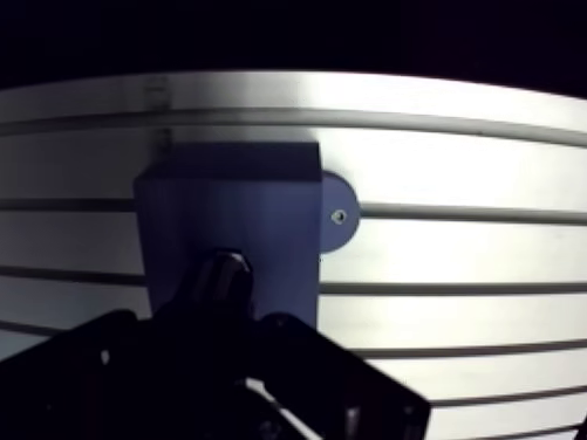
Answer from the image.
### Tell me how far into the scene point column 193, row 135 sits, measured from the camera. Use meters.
0.231 m

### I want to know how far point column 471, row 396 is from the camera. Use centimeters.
29.5 cm

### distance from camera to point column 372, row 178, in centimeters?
23.6 cm

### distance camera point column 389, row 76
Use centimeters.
21.5 cm

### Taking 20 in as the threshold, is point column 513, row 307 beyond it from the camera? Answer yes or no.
No

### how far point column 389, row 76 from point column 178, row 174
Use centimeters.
11.6 cm

